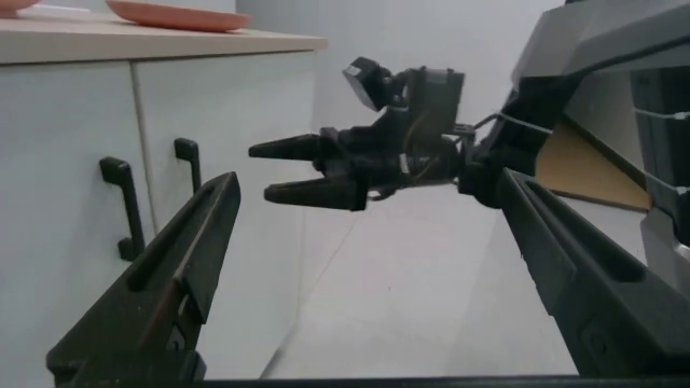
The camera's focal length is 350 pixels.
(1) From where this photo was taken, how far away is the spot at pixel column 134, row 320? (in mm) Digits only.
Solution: 70
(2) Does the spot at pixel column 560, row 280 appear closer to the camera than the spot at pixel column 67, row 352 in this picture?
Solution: No
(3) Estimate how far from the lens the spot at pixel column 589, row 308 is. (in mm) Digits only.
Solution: 78
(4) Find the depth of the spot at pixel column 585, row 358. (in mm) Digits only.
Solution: 81
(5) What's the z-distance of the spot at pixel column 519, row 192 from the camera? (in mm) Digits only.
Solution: 110
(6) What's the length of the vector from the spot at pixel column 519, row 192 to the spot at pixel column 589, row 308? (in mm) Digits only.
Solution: 41
